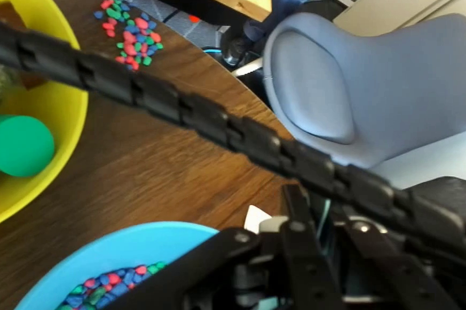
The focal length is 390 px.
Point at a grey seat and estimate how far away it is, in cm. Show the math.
Position in the image: (372, 96)
Opposite edges: (379, 162), (380, 36)
Size in the image = sqrt((380 - 379)**2 + (162 - 36)**2) = 126 px
Real size ~ 51.4 cm
Depth = focal length * real size / size in the image = 390 * 51.4 / 126 = 159.1 cm
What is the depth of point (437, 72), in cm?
142.6
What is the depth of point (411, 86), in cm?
147.2
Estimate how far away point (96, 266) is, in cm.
19.8
